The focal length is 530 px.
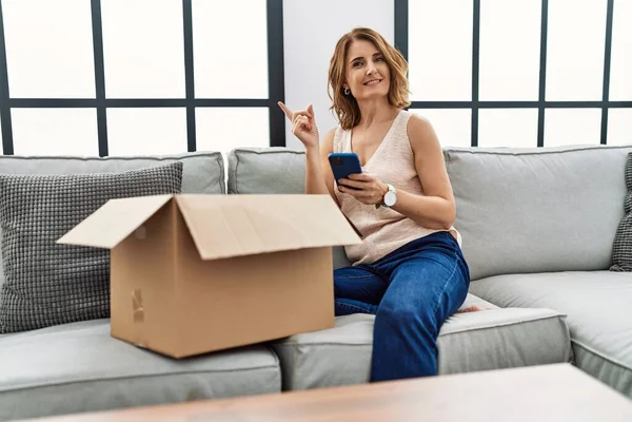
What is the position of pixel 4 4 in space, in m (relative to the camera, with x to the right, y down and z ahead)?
(-1.17, -0.78, 2.01)

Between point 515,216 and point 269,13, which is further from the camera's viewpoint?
point 269,13

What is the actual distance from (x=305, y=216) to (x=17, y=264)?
2.46ft

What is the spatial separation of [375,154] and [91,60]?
1.28 meters

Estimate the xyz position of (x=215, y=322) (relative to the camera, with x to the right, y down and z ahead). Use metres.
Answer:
(-0.19, 0.21, 0.98)

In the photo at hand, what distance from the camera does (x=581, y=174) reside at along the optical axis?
1.91 meters

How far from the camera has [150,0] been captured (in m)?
2.16

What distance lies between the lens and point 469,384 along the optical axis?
75 cm

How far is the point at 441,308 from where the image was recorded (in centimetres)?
119

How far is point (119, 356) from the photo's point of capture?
1.02 meters

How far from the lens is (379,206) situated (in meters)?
1.44

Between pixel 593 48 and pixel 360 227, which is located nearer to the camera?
pixel 360 227

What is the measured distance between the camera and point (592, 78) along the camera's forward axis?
2.67 meters

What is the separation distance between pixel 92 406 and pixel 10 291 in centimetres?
50

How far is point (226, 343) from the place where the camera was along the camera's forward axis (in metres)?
1.01

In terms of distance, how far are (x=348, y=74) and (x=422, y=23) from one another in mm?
964

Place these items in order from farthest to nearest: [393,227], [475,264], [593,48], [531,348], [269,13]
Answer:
[593,48] > [269,13] > [475,264] > [393,227] > [531,348]

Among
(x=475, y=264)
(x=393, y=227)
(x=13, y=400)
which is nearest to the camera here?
(x=13, y=400)

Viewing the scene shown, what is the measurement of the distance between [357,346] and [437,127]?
1.67m

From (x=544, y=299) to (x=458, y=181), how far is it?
1.64 ft

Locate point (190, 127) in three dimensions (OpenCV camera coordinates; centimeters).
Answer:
(-53, -35, 223)

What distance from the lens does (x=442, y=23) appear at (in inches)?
97.3

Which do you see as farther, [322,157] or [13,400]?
[322,157]
